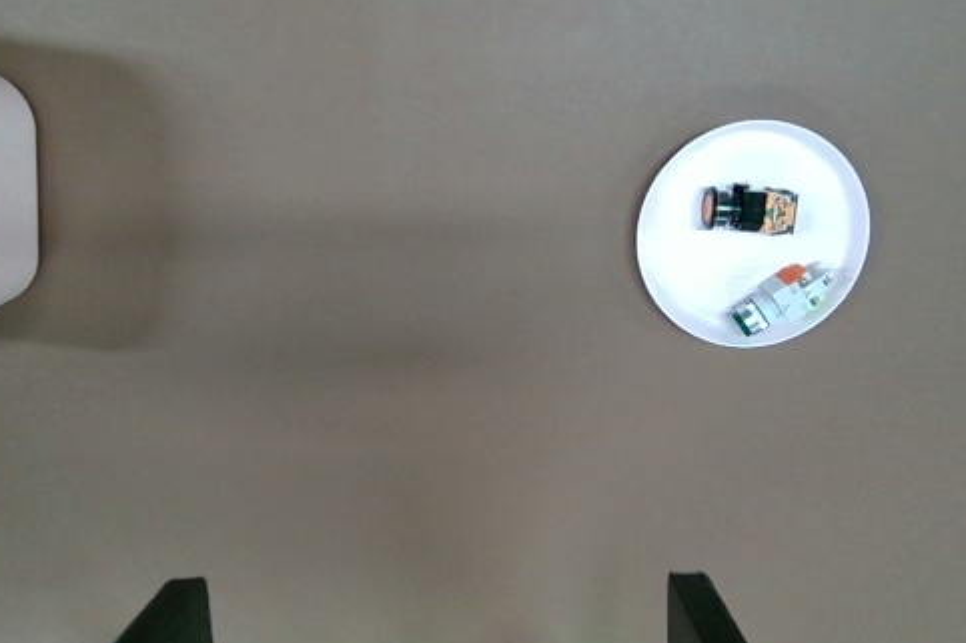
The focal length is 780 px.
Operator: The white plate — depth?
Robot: 64.3 cm
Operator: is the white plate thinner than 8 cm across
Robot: No
